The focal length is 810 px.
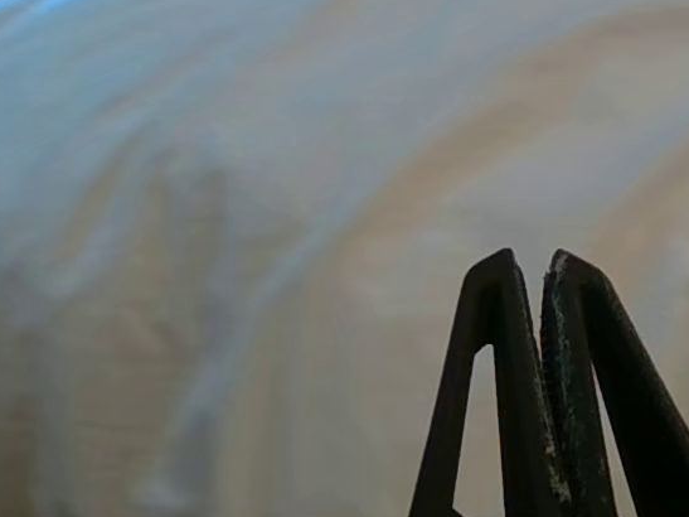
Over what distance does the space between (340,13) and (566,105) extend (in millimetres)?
143

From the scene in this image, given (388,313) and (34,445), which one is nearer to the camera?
(388,313)

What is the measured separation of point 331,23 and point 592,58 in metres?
0.14

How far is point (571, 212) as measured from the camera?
13.79 inches

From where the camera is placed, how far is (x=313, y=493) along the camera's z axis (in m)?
0.38

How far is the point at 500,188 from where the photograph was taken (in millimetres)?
365

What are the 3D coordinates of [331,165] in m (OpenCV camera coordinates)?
(-0.005, -0.044, 0.395)

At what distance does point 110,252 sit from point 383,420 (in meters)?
0.18

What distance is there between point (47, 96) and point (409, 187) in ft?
0.83

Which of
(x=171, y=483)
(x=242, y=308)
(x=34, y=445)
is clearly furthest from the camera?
(x=34, y=445)

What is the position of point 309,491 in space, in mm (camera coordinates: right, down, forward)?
(-16, 107, 377)

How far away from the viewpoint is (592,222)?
0.34 metres

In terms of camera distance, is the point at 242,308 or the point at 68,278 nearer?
the point at 242,308

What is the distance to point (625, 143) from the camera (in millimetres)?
360

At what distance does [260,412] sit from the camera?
39.0cm

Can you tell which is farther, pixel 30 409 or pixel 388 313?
pixel 30 409

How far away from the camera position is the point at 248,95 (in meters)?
0.44

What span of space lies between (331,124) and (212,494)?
0.19 metres

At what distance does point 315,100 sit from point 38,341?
0.20 meters

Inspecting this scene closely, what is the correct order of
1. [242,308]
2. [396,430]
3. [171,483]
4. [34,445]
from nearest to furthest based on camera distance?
[396,430]
[242,308]
[171,483]
[34,445]

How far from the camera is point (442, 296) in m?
0.35

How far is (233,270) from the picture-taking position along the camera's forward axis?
1.351 ft

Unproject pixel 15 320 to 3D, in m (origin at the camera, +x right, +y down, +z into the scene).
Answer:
(-0.175, 0.035, 0.475)
